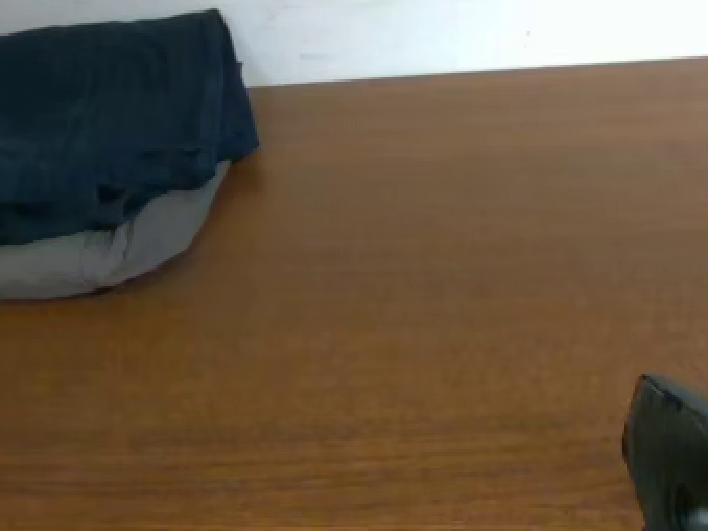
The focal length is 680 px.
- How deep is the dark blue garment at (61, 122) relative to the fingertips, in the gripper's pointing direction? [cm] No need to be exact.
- 36 cm
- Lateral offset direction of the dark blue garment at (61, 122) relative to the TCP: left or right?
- Left
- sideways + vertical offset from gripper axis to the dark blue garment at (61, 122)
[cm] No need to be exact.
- 17 cm left, 10 cm down
